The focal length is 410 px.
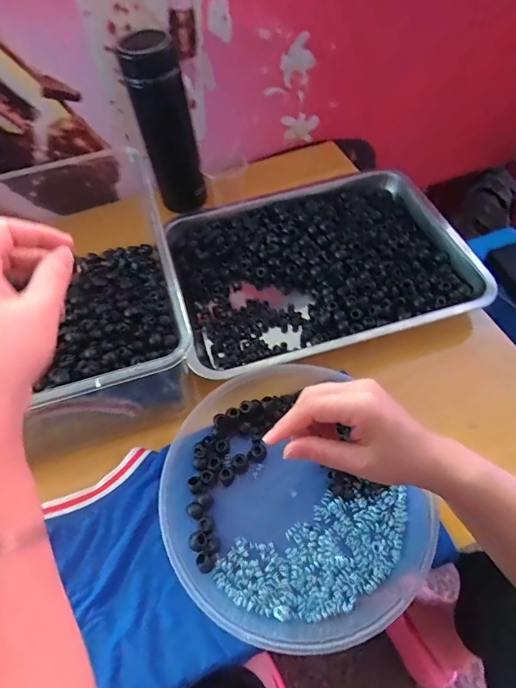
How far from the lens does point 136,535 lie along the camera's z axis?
1.228 ft

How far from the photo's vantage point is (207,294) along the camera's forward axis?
522mm

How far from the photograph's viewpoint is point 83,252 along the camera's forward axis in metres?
0.564

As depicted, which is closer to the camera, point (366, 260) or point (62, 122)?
point (366, 260)

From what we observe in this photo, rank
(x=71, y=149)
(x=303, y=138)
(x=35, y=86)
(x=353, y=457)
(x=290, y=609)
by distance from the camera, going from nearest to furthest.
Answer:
1. (x=353, y=457)
2. (x=290, y=609)
3. (x=35, y=86)
4. (x=71, y=149)
5. (x=303, y=138)

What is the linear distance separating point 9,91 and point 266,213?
364 mm

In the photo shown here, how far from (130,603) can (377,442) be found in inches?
9.65

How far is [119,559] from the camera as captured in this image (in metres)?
0.363

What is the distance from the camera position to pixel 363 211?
0.578 meters

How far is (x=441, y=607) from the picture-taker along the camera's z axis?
2.311 ft

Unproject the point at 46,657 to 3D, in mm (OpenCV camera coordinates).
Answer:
(-101, 150, 198)

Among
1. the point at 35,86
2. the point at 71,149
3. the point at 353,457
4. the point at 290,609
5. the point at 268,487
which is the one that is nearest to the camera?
the point at 353,457

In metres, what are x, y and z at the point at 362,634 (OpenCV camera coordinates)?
(0.077, 0.213, 0.304)

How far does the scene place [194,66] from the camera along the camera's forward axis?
1.963 feet

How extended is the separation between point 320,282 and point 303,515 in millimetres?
272

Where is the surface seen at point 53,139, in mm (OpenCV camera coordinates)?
(-290, -289, 586)

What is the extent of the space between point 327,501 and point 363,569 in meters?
0.060

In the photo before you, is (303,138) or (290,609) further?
(303,138)

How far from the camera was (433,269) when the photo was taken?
511 mm

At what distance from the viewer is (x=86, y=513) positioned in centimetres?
38.0

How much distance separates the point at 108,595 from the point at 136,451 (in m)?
0.123

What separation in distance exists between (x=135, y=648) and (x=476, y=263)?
518 millimetres

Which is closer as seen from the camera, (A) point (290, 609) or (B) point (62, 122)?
(A) point (290, 609)
